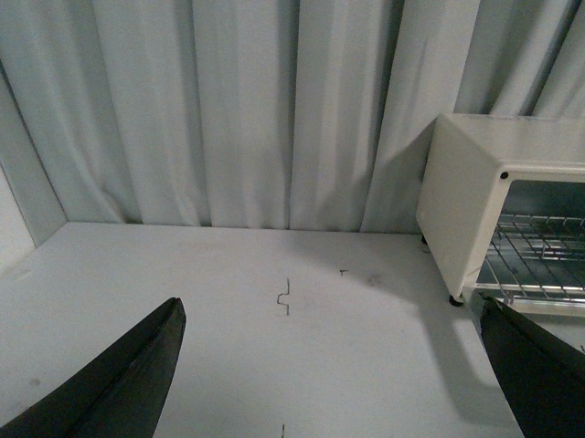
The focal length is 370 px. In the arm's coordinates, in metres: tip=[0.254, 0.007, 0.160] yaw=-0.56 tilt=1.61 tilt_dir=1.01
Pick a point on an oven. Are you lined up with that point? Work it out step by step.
Oven: at (484, 210)
Where the gripper would land if lowered straight down: below the image
Offset right in the image ≈ 0.187 m
Offset up in the image ≈ 0.248 m
Image right, in the arm's axes = (cos(yaw), sin(yaw)) = (cos(-0.56), sin(-0.56)) = (0.847, -0.531)
Image up, in the arm's axes = (-sin(yaw), cos(yaw)) = (0.531, 0.847)
Move = offset right · image right + offset up · image up = 0.187 · (0.847, -0.531) + 0.248 · (0.531, 0.847) = (0.290, 0.111) m
Goal = tip + move = (0.254, 0.007) + (0.290, 0.111) = (0.544, 0.118) m
Length of the move = √(0.290² + 0.111²) = 0.311 m
Lined up (within 0.02 m)? 0.311 ≥ 0.02, so no
